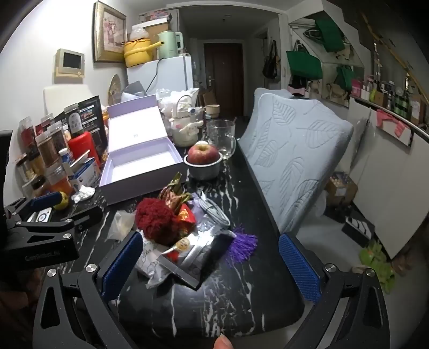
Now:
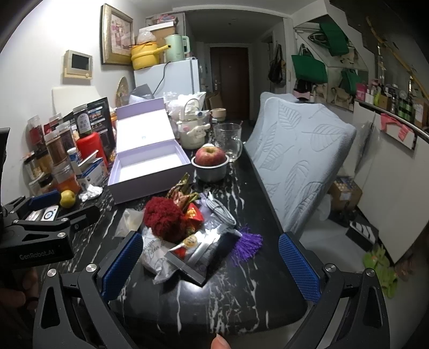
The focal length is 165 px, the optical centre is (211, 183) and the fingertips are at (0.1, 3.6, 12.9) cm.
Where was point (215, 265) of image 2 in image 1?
[209, 267]
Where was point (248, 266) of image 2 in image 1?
[243, 268]
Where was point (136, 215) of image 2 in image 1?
[127, 217]
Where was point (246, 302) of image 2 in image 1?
[241, 305]
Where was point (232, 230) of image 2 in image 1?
[226, 231]
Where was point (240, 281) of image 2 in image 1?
[234, 283]
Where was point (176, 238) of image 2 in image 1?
[168, 241]
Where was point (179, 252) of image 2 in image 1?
[171, 255]
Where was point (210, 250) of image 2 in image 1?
[203, 253]
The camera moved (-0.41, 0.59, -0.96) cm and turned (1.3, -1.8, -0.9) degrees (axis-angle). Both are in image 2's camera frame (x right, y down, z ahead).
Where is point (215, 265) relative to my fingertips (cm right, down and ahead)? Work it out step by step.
In image 1: (209, 267)
Lens distortion: small
Corrected for the turn = (209, 267) rotated by (-1.3, 1.8, 0.9) degrees = (213, 272)
Disparity in y = 272 − 265 = 7 px, too small to triangulate
Depth ≈ 24.1 cm
Right of the camera ≈ 0.7 cm
Down from the camera ≈ 13.1 cm
From the fingertips = (right, down, depth) − fingertips = (0.7, 13.1, 24.1) − (0.1, 3.6, 12.9) = (0.6, 9.5, 11.2) cm
Between the fingers? no
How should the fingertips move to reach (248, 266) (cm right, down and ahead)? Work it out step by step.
In image 1: (243, 268)
Lens distortion: too large to triangulate
Depth ≈ 23.3 cm
Right of the camera ≈ 5.9 cm
Down from the camera ≈ 13.2 cm
From the fingertips = (right, down, depth) − fingertips = (5.9, 13.2, 23.3) − (0.1, 3.6, 12.9) = (5.8, 9.6, 10.4) cm
Between the fingers? no
